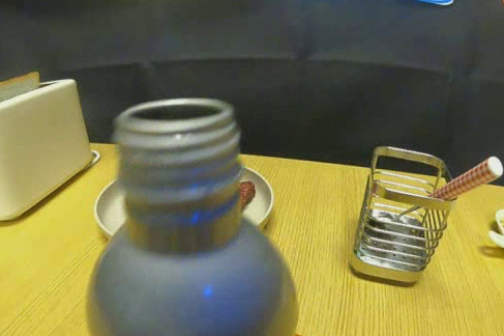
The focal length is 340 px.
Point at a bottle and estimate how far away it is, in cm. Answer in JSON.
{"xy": [190, 298], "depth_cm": 7.4}
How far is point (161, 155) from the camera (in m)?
0.064
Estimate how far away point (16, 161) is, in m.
0.382
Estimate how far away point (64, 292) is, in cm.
28.3
